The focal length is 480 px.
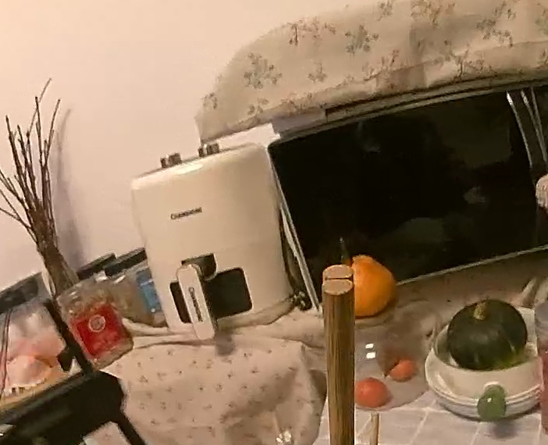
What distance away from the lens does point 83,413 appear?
0.483 feet

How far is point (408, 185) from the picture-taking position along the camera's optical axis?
0.63m

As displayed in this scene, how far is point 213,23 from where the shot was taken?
3.049 ft

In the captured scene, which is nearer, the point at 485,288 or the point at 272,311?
the point at 485,288

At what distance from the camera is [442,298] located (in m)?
0.67

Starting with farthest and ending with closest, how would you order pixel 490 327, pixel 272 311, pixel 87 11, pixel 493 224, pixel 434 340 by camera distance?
pixel 87 11, pixel 272 311, pixel 493 224, pixel 434 340, pixel 490 327

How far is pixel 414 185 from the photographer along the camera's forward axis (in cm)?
62.6

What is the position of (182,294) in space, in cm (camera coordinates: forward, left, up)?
(76.1, 14.8, -11.1)

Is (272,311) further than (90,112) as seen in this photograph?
No

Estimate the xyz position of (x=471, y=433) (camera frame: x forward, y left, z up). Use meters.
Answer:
(0.465, -0.221, -0.229)

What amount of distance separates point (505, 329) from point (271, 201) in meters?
0.43

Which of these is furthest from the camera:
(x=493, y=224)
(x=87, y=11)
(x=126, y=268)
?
(x=87, y=11)

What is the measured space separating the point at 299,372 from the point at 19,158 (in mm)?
794

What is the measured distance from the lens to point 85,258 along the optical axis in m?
1.07

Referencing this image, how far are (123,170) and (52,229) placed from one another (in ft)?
0.67

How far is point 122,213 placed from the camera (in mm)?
1031

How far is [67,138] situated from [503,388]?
3.226 ft

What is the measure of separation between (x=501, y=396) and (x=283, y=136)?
424mm

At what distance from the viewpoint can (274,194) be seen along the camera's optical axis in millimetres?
814

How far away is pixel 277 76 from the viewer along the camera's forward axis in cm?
59.6

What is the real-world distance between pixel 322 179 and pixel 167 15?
0.57m

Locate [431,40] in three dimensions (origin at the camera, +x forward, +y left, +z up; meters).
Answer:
(0.572, -0.188, 0.246)
